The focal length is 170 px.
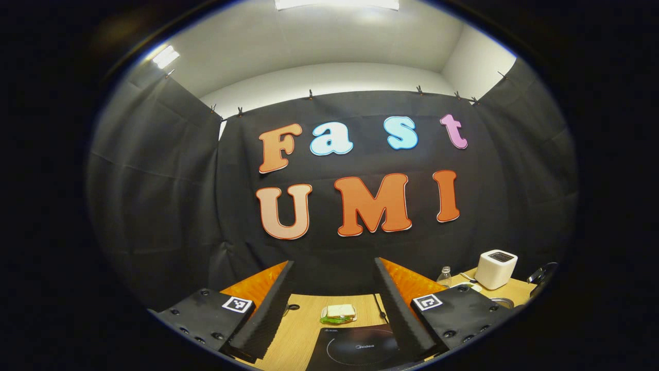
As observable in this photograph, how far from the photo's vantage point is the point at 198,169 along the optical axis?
0.708 meters

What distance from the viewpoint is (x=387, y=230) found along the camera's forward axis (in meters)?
0.717

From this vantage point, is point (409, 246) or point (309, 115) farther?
point (309, 115)

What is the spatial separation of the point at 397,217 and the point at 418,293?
701mm

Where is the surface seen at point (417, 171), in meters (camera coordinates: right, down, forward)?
(0.441, -0.081, 0.734)

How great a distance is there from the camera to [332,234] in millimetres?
758

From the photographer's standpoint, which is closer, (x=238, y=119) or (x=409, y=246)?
(x=409, y=246)

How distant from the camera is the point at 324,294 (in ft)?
2.307

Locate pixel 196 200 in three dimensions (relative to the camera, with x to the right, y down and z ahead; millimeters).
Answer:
(-685, 86, 652)

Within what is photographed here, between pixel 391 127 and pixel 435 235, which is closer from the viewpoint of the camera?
pixel 435 235

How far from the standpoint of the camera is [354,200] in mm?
766

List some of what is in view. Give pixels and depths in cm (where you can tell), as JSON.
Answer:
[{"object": "plain white wall", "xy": [330, 77], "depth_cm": 163.9}, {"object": "bright ceiling panel", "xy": [337, 4]}, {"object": "smaller light", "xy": [166, 56]}]

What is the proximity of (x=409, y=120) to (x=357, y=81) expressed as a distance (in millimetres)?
1285

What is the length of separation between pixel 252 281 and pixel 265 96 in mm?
2161

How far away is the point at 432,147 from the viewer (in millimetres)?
738

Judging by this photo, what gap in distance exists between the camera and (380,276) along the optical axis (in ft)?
0.367

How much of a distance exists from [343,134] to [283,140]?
1.124ft

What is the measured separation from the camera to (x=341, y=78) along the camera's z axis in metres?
1.618
